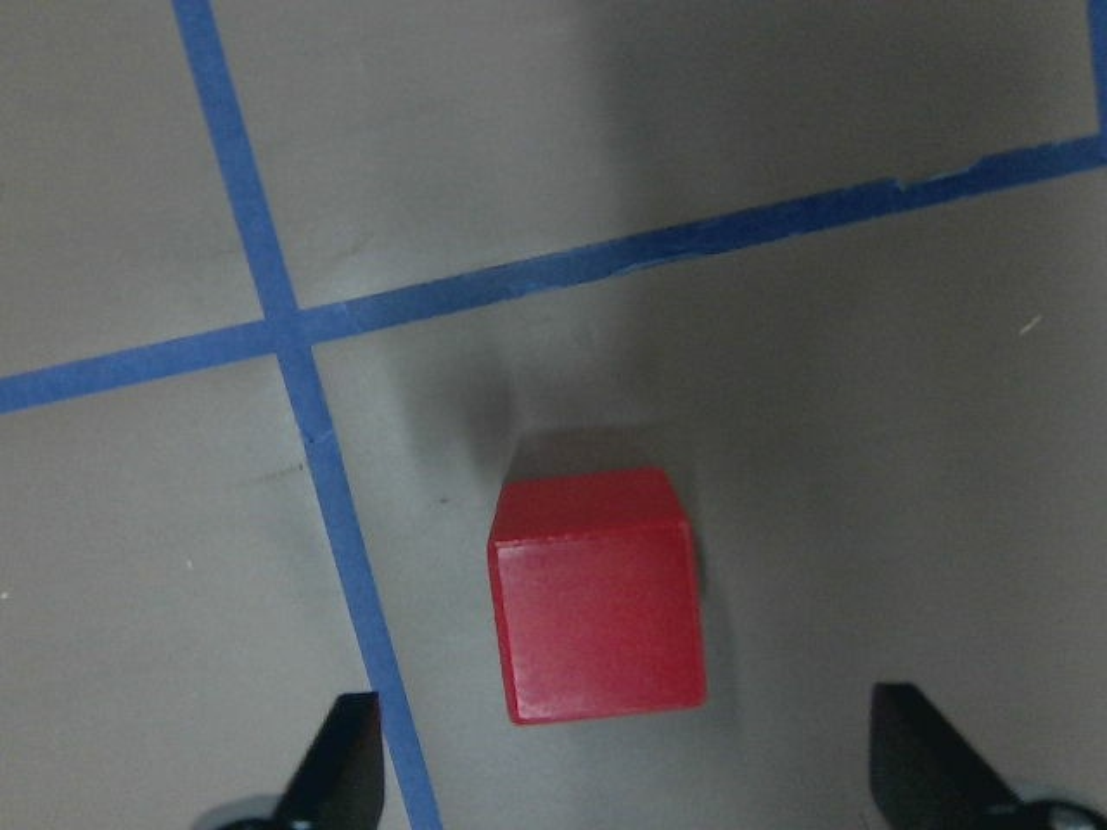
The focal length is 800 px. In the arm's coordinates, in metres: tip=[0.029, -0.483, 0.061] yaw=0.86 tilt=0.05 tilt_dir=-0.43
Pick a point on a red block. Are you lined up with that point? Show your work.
Red block: pixel (590, 552)
Spot straight below the gripper: (609, 636)
Offset right in the image: about -0.004 m
Offset up in the image: about 0.022 m
Image right, in the arm's axes = (cos(yaw), sin(yaw)) = (cos(0.86), sin(0.86)) = (0.652, 0.758)
Image up, in the arm's axes = (-sin(yaw), cos(yaw)) = (-0.758, 0.652)
Move = offset right * image right + offset up * image up = -0.004 * (0.652, 0.758) + 0.022 * (-0.758, 0.652) = (-0.019, 0.011) m
Goal = tip + move = (0.029, -0.483) + (-0.019, 0.011) = (0.010, -0.472) m
Length of the move = sqrt((-0.019)^2 + 0.011^2) = 0.022 m
Lined up (within 0.02 m)? 0.022 >= 0.02, so no
